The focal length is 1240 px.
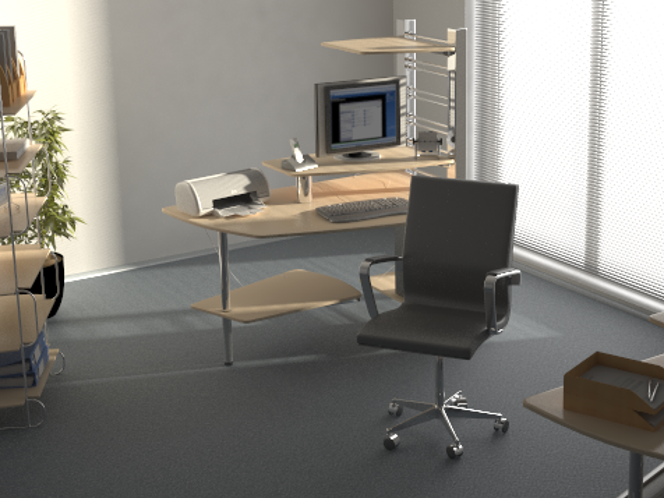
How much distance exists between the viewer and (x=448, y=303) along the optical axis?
5397 millimetres

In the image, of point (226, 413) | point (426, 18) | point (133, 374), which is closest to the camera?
point (226, 413)

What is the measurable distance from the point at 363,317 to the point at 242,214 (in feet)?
3.59

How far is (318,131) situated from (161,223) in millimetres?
1802

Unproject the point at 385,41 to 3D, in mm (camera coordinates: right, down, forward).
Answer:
(280, -1089, 6446)

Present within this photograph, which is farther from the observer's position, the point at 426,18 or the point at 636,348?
the point at 426,18

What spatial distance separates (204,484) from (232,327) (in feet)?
5.67

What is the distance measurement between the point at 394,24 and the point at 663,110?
2433 mm

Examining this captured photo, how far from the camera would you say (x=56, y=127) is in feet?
22.1

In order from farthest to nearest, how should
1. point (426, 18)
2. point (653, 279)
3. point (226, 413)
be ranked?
1. point (426, 18)
2. point (653, 279)
3. point (226, 413)

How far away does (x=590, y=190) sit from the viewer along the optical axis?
6890 millimetres

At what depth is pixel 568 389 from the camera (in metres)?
3.80

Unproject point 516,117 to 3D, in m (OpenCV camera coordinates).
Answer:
(1.11, -0.79, 7.34)

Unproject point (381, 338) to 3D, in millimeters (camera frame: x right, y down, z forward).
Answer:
(201, 357, 5003)

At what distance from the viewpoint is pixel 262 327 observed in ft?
21.8

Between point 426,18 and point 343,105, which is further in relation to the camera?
point 426,18

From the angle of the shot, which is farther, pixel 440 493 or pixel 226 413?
pixel 226 413

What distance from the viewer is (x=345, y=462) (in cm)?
514

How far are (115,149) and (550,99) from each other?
2583 millimetres

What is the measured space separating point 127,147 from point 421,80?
6.34ft

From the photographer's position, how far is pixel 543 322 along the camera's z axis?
6.57 m

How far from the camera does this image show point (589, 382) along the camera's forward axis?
3741 millimetres

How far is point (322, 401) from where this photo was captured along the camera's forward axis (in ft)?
18.8
